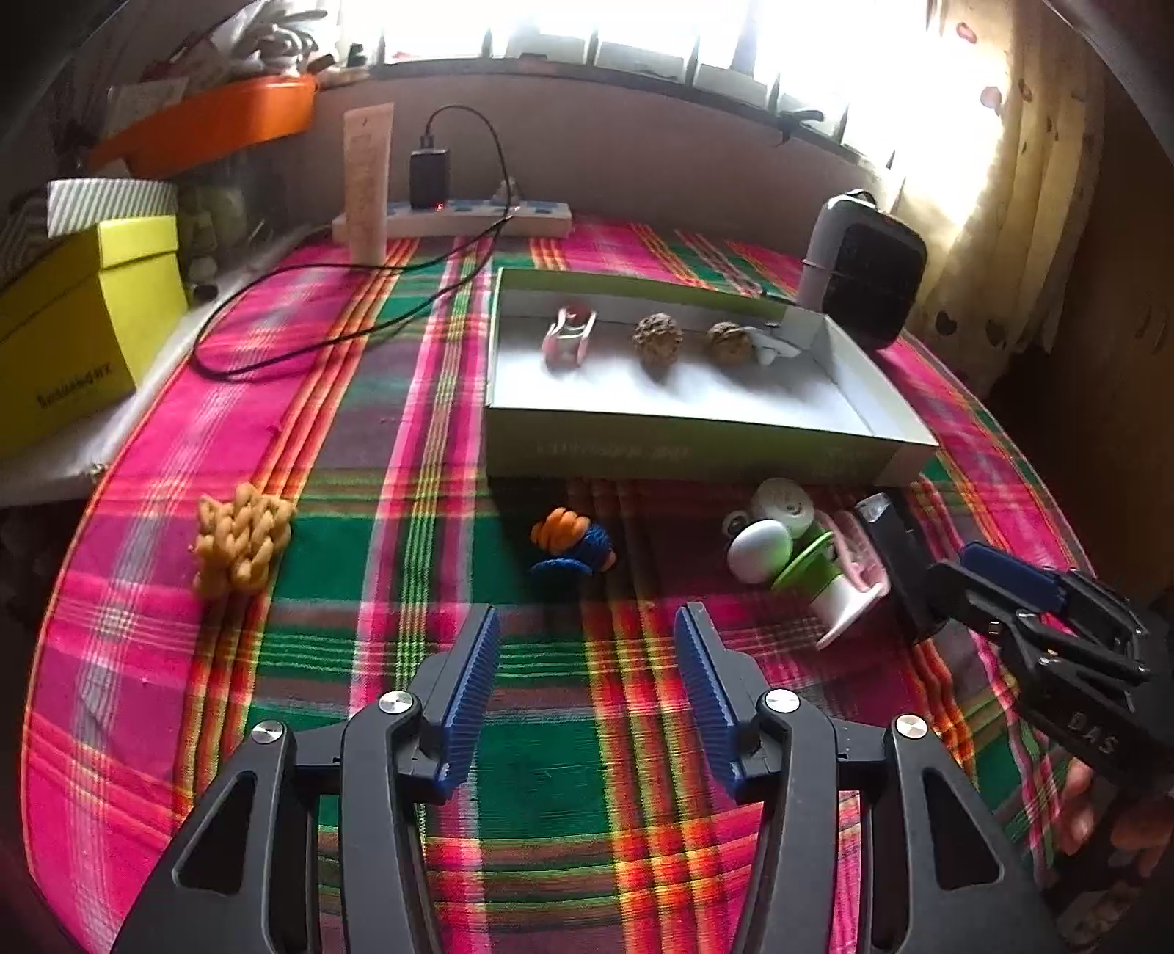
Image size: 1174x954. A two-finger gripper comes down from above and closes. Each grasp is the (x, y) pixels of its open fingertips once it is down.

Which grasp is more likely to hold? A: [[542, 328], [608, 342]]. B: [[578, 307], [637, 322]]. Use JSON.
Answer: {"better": "A", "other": "misses"}

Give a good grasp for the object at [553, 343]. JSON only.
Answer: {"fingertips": [[535, 337], [607, 352]]}

